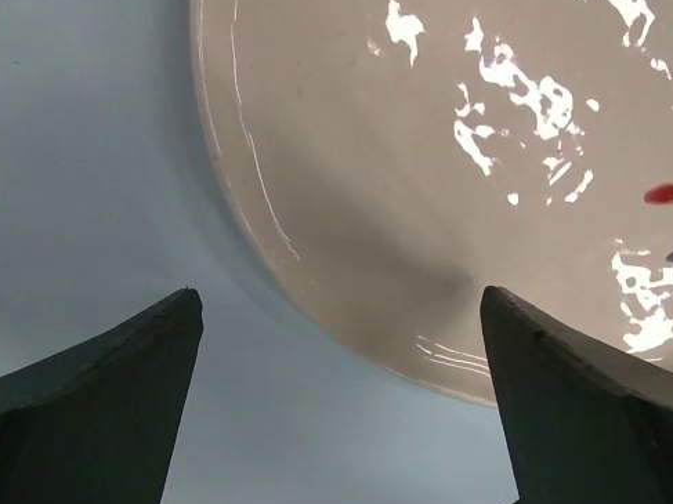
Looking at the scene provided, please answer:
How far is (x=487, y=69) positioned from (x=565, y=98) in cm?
2.3

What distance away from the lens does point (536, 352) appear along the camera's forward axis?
0.107 metres

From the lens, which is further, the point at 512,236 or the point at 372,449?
the point at 372,449

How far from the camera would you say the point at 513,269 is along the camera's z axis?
0.161m

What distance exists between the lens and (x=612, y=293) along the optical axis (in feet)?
0.540

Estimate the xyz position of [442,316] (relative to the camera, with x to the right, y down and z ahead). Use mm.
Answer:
(33, 20, 167)

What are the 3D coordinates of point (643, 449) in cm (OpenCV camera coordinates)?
(4.0, 2.6, 6.9)

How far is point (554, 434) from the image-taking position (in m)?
0.099

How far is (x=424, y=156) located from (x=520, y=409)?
69 millimetres

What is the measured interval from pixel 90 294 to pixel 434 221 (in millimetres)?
104

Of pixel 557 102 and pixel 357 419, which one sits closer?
pixel 557 102

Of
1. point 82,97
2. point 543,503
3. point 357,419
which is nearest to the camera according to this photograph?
point 543,503

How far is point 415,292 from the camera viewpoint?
163 mm

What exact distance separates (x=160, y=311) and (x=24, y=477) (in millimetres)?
58

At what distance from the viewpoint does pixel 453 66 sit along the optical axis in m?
0.136

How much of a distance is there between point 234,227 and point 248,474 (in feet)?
0.311

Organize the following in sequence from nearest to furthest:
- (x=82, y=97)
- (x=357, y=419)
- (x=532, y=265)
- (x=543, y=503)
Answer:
(x=543, y=503)
(x=82, y=97)
(x=532, y=265)
(x=357, y=419)

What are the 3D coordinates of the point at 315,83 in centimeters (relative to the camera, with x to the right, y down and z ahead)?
(-0.5, -4.3, 13.8)

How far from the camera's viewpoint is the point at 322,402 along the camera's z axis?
0.181 m

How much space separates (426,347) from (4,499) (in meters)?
0.126

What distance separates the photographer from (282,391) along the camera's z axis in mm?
178

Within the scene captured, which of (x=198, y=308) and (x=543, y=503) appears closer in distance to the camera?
(x=543, y=503)

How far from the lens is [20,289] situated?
0.529 feet
